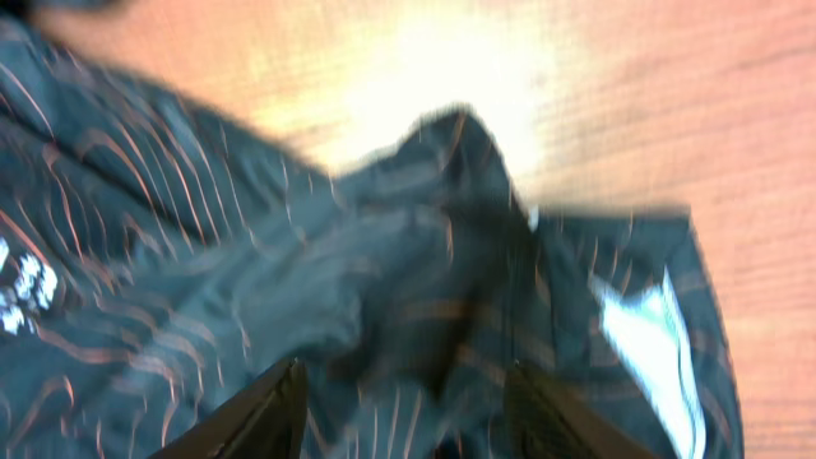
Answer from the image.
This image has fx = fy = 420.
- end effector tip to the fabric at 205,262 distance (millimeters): 158
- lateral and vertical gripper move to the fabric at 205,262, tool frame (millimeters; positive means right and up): [-104, -34]
